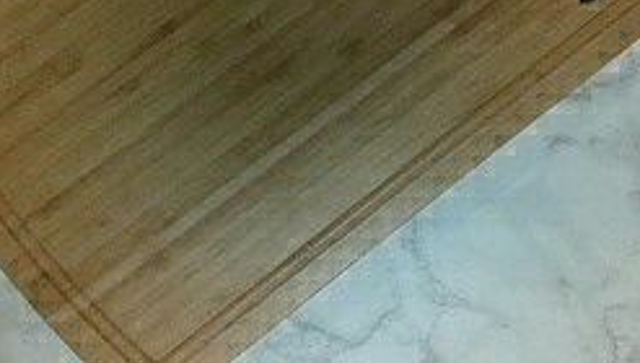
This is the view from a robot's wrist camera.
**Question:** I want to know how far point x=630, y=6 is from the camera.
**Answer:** 45 centimetres

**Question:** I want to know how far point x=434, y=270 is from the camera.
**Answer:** 45 centimetres

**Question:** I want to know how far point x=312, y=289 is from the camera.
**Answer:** 44 centimetres

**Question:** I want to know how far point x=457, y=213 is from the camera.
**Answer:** 46 centimetres

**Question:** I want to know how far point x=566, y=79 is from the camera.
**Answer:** 45 centimetres

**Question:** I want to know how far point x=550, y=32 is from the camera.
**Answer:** 45 centimetres

